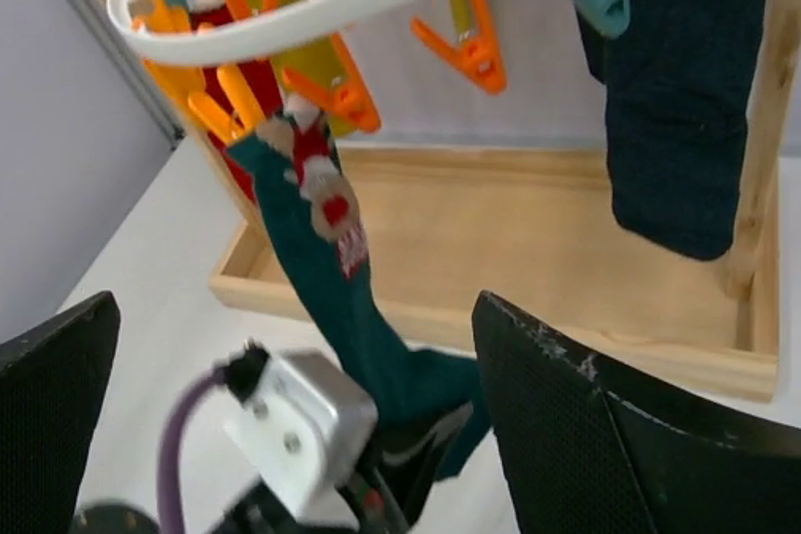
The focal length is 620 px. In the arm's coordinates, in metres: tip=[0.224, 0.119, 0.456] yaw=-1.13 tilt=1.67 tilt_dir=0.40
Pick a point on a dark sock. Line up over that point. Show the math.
Dark sock: at (679, 68)
Where the gripper would land: below the picture
Offset right in the picture ≈ 0.192 m
Offset up in the picture ≈ 0.249 m
Picture right, in the arm's axes = (cos(yaw), sin(yaw)) = (cos(-1.13), sin(-1.13)) = (0.427, -0.904)
Picture up, in the arm's axes = (-sin(yaw), cos(yaw)) = (0.904, 0.427)
Move = offset right · picture right + offset up · picture up = 0.192 · (0.427, -0.904) + 0.249 · (0.904, 0.427) = (0.307, -0.067) m
Goal = tip + move = (0.224, 0.119) + (0.307, -0.067) = (0.531, 0.052) m
Length of the move = √(0.307² + (-0.067)²) = 0.314 m
Already lined up (within 0.02 m)? 0.314 ≥ 0.02, so no
